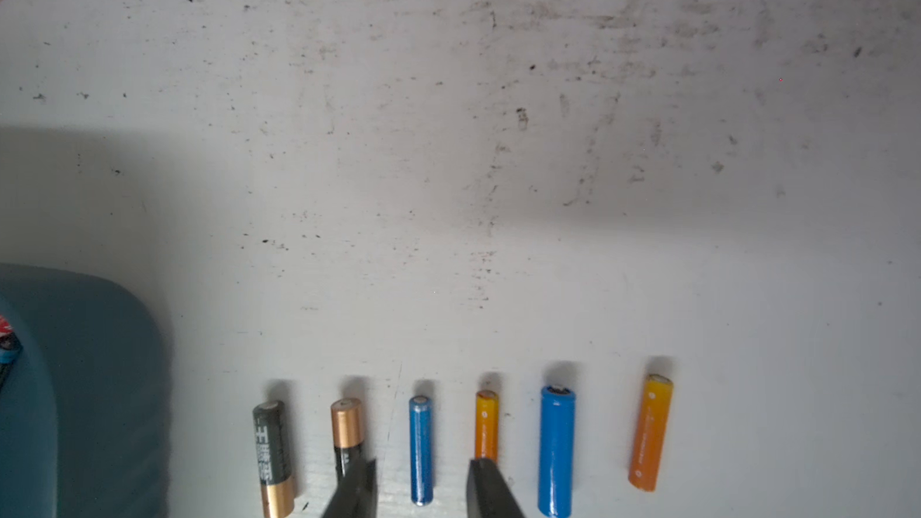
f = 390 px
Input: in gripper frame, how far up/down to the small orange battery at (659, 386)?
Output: down 2.8 cm
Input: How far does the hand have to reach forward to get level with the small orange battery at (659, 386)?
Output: approximately 6.0 cm
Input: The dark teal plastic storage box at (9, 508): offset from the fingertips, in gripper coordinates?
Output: left 22.3 cm, down 12.4 cm and forward 7.1 cm
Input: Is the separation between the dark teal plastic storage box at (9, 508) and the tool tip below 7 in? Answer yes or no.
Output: no
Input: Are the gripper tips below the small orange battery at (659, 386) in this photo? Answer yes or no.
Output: yes
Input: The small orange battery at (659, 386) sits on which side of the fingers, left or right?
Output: right
